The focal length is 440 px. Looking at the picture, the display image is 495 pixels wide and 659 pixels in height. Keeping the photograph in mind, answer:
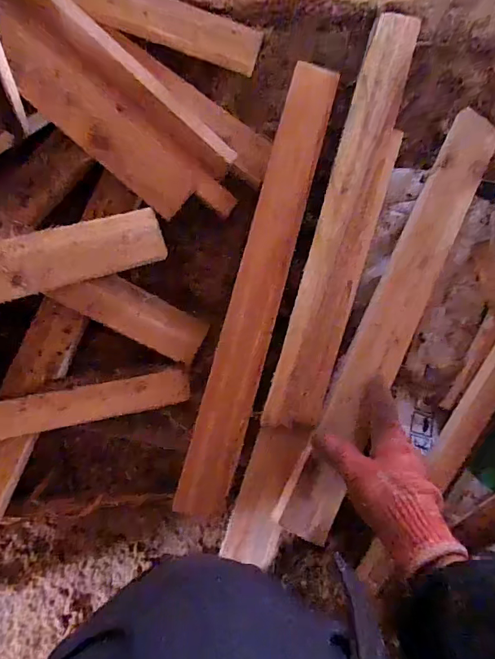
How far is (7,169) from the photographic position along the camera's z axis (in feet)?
1.539

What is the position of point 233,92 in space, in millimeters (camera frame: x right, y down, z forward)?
(-17, -291, 539)

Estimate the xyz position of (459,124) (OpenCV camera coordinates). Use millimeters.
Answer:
(246, -238, 509)

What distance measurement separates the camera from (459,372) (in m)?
0.483

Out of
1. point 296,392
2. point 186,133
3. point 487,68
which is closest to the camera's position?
point 296,392

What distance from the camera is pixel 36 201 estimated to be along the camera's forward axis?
46.9cm

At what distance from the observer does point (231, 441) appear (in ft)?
1.441

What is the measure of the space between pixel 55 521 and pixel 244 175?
1.430 feet

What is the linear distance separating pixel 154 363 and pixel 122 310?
65mm

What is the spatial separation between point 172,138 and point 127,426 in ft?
1.031

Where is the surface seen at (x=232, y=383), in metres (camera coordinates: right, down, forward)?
(-0.015, 0.055, 0.449)

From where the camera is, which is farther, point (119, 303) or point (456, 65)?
point (456, 65)

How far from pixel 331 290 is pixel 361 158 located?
155 millimetres

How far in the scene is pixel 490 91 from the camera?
529mm

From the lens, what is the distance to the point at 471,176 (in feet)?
1.636

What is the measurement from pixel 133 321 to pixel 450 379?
1.152ft

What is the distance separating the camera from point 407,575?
12.17 inches

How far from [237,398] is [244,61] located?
0.398 m

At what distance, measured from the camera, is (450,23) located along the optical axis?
1.765 feet

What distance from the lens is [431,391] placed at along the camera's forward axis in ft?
1.600

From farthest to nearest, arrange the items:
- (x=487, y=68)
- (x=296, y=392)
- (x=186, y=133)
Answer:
(x=487, y=68) → (x=186, y=133) → (x=296, y=392)

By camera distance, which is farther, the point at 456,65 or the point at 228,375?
the point at 456,65

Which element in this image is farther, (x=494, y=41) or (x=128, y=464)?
(x=494, y=41)
